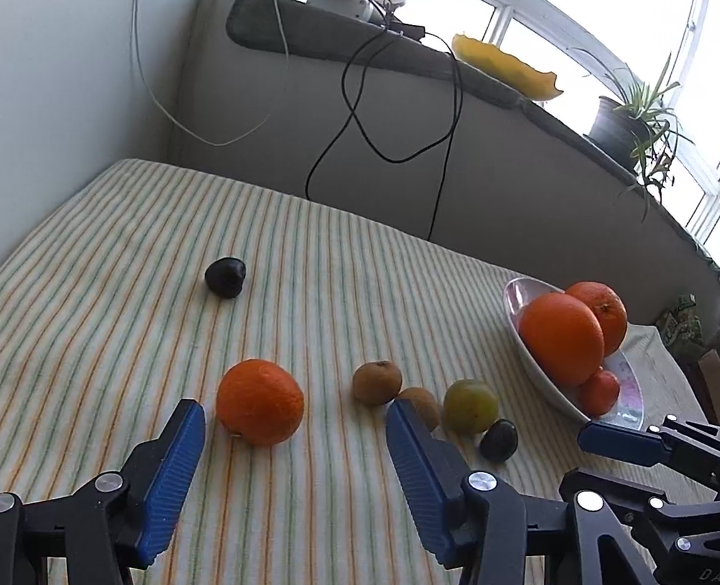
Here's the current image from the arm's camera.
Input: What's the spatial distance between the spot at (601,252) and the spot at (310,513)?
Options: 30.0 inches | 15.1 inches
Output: 30.0 inches
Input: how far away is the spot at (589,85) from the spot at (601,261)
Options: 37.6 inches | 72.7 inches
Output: 37.6 inches
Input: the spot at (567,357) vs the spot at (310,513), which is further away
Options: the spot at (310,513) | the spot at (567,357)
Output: the spot at (567,357)
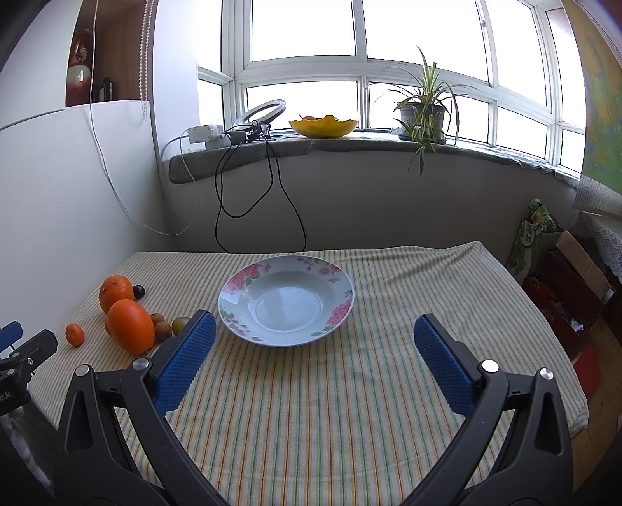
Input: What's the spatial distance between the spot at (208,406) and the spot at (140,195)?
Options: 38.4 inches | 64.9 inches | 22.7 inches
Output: 22.7 inches
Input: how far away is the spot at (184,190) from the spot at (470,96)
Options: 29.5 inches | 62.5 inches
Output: 62.5 inches
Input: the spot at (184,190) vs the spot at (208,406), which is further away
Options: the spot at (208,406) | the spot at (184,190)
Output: the spot at (184,190)
